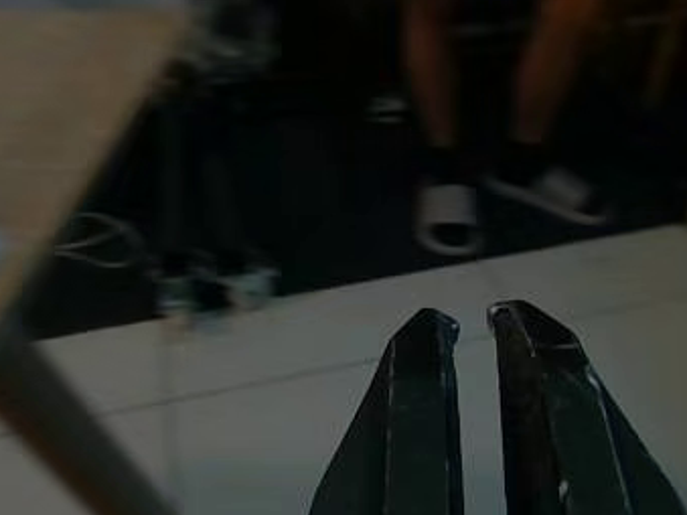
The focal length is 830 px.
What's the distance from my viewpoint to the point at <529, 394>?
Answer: 0.084m
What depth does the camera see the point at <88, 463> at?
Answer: 0.590m
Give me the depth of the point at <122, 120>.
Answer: 0.428m
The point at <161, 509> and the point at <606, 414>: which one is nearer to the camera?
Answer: The point at <606, 414>
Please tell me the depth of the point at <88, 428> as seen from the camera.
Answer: 0.585m
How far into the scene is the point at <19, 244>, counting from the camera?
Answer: 0.345m
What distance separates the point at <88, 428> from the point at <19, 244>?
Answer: 0.273m
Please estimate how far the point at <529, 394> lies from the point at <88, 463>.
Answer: 0.556m
